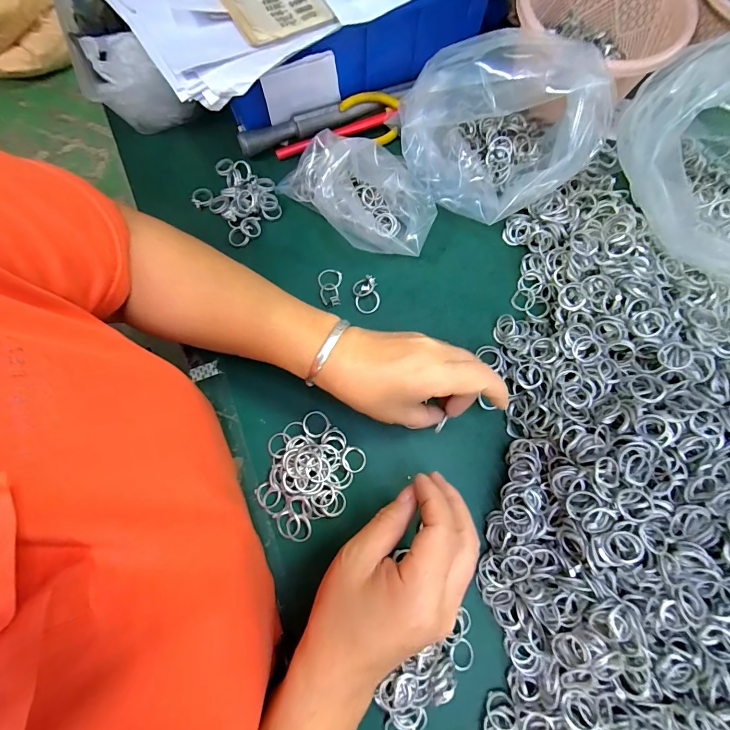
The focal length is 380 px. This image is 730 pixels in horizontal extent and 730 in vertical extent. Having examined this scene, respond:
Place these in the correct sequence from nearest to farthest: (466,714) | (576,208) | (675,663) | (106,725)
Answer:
(106,725) → (675,663) → (466,714) → (576,208)

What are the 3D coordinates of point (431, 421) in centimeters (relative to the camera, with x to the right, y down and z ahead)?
(5.1, 4.4, 29.1)

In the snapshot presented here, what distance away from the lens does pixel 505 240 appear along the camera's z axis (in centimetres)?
36.9

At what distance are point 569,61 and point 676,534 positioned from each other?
1.154 ft

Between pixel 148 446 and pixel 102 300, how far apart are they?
10.9 cm

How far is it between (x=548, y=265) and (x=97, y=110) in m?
1.866

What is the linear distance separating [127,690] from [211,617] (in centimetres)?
4.8

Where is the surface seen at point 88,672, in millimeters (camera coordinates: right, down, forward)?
(-105, 116, 143)

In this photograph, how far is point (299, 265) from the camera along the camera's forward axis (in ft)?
1.191

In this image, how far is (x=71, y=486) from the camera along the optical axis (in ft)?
0.537

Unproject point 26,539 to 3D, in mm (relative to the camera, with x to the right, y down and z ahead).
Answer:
(-130, 67, 144)

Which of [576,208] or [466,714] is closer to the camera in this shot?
[466,714]

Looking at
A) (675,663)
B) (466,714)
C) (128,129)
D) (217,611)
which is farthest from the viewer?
(128,129)

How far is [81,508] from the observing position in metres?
0.165

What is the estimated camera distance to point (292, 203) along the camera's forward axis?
1.250 ft

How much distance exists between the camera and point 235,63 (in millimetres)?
303

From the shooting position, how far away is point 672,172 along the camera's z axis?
0.914ft

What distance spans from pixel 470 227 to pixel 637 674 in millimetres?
376

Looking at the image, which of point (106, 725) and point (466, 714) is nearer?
point (106, 725)

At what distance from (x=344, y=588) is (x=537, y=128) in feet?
1.457

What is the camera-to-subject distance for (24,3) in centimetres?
128.4

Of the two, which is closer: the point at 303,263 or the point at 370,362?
the point at 370,362

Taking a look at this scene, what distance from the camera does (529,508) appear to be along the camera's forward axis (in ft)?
0.922
